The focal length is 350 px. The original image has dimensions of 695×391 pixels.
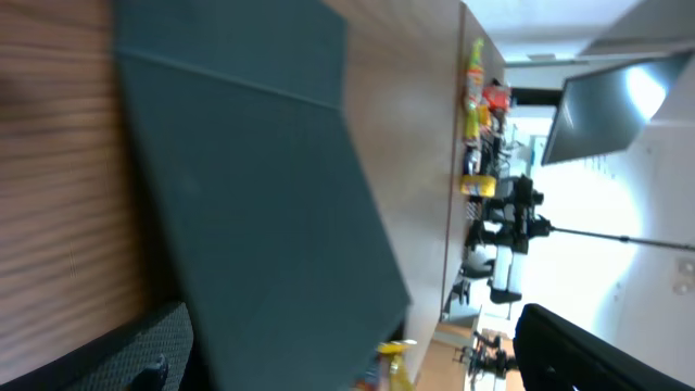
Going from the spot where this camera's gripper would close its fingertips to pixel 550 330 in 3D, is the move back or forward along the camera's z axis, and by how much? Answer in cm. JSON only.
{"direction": "back", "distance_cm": 1.8}

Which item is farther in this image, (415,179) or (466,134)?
(466,134)

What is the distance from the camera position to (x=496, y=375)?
7.095 feet

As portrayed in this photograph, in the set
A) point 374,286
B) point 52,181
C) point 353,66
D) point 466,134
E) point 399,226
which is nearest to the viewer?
point 52,181

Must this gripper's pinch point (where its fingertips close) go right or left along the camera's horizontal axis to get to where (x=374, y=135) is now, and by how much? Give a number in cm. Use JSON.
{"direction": "right", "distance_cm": 2.8}

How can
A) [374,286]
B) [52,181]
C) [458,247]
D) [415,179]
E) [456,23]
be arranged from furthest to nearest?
[458,247] → [456,23] → [415,179] → [374,286] → [52,181]

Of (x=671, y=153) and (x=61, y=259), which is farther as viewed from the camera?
(x=671, y=153)

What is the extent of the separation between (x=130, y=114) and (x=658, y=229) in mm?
4321

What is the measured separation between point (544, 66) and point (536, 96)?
2.908ft

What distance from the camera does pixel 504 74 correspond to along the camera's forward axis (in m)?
2.194

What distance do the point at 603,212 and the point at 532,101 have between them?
8.882ft

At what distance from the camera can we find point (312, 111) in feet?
0.882

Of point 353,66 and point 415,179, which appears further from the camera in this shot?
point 415,179

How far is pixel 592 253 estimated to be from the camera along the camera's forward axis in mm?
3572

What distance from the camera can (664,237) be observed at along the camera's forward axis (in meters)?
3.244

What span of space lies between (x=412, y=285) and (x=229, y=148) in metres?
0.539

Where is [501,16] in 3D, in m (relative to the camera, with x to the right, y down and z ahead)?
(0.444, -0.527, 1.028)

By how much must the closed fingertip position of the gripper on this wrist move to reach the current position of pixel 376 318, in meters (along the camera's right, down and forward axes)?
(0.019, 0.051, 0.147)

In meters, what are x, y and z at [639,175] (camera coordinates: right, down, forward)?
(2.745, -0.196, 3.312)

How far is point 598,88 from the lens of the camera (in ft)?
4.047

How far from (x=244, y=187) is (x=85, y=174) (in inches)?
2.59

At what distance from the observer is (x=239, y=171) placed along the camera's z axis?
0.589 feet

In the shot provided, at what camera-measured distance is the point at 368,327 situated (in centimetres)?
23.0

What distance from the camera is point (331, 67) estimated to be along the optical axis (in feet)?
0.967

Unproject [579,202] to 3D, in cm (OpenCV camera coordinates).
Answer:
(232.9, 6.7, 355.4)

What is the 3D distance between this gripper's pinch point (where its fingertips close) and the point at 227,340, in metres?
0.068

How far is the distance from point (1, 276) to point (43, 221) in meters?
0.021
